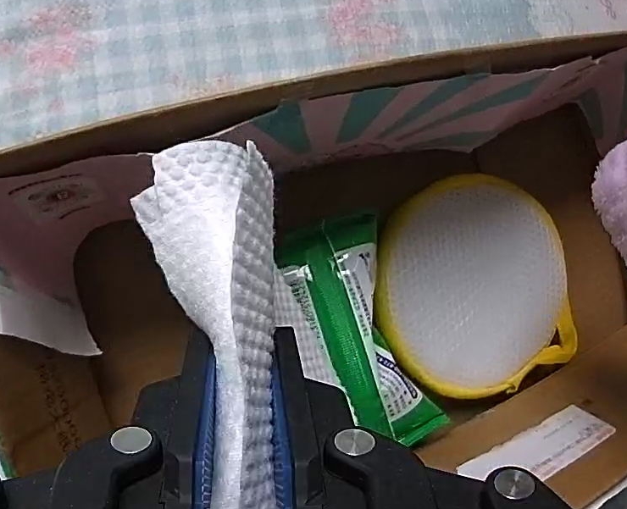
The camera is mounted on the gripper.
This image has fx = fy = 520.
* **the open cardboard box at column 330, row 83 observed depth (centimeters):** 15
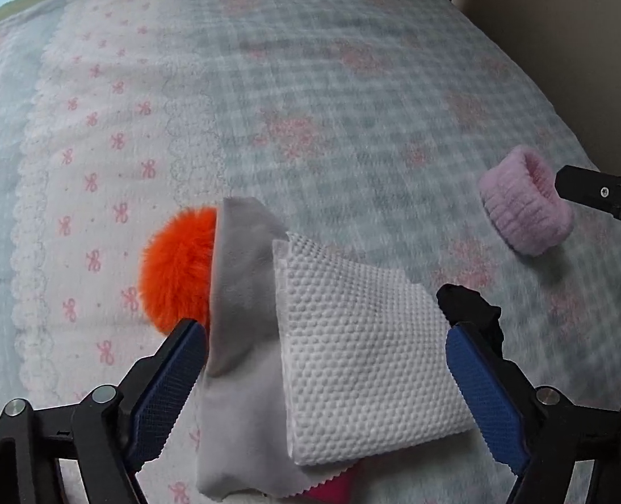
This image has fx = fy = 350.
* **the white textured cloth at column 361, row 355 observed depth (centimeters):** 15
